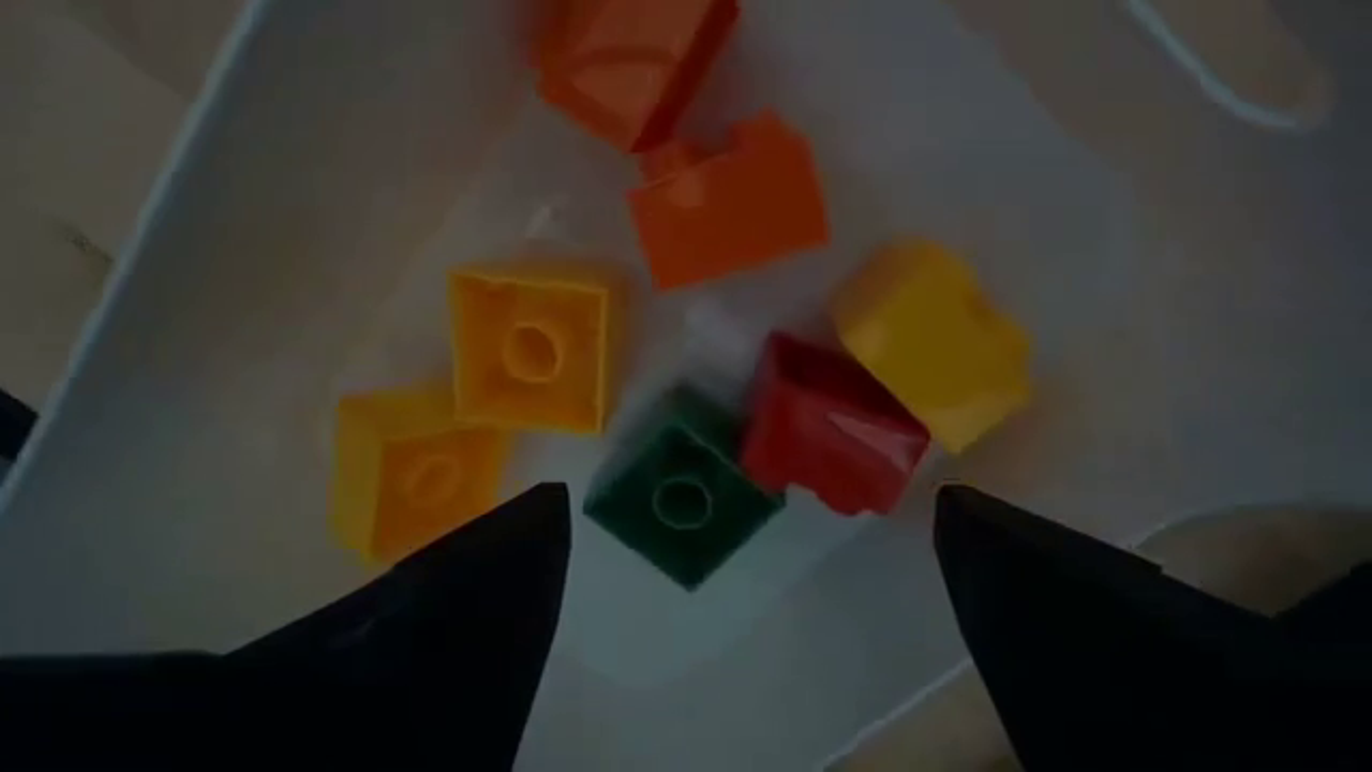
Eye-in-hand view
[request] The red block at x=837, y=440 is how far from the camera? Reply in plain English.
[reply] Looks like 5.3 in.
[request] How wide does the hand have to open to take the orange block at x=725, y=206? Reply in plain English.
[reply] 0.8 in wide.
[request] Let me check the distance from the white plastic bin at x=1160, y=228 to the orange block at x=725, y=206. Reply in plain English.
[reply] It's about 3.7 in.
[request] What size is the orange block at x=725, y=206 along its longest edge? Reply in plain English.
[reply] Around 1.3 in long.
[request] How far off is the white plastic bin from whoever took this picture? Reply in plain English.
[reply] It's 5.6 in away.
